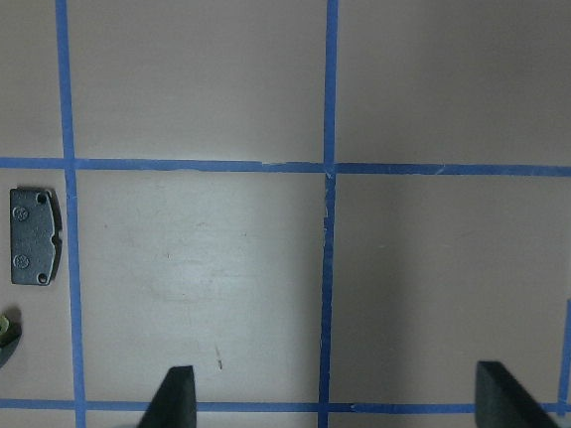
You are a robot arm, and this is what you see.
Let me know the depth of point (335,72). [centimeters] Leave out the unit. 41.3
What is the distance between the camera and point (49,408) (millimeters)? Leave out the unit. 461
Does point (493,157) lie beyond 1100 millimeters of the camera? Nope.
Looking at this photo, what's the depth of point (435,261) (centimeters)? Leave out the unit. 43.7
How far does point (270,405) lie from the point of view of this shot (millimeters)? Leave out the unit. 459
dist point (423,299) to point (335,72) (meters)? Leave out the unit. 0.230
